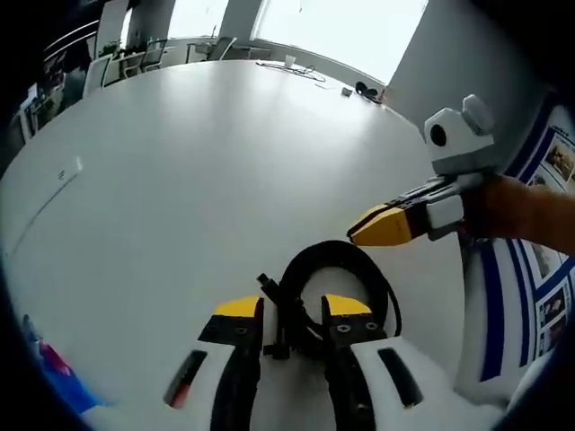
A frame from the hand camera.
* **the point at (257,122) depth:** 30 cm
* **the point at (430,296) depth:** 18 cm
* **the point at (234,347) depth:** 6 cm
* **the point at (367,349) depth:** 5 cm
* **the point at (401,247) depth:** 22 cm
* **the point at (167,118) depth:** 25 cm
